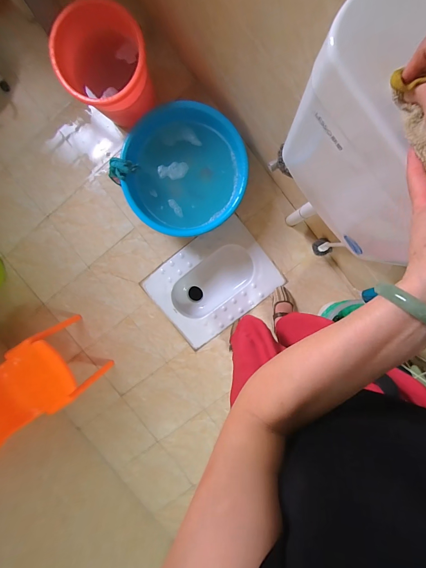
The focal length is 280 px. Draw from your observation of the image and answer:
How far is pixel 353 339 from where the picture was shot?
0.786ft

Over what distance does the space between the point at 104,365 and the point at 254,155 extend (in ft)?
3.840

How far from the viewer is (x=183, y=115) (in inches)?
41.80

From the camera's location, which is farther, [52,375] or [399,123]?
[52,375]

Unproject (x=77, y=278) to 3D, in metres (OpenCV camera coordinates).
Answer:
(-0.656, -0.025, 1.342)

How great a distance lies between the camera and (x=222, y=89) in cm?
103.3

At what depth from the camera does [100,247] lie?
1.320 meters

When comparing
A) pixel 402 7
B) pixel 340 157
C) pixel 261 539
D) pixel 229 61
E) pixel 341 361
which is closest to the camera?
pixel 261 539

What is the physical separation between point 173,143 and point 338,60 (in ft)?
3.065

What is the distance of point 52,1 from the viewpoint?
3.103ft

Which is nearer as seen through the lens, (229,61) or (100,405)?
(229,61)

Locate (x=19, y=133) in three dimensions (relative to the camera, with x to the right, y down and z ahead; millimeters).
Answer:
(-864, -671, 1234)

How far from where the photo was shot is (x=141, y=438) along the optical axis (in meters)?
1.449

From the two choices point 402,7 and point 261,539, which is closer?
point 261,539

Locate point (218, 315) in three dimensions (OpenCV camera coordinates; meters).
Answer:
(0.024, 0.151, 1.323)

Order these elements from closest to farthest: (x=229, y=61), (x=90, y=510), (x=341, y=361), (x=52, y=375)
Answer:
(x=341, y=361) < (x=229, y=61) < (x=52, y=375) < (x=90, y=510)

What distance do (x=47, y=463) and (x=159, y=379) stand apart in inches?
21.30

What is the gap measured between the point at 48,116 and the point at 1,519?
5.452ft

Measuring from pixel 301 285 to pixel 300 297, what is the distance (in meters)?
0.057

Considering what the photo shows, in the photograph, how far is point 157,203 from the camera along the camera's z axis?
1.173m

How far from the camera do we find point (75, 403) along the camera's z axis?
1.217 meters

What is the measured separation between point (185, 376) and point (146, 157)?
38.50 inches

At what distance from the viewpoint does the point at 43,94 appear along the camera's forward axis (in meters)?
1.319
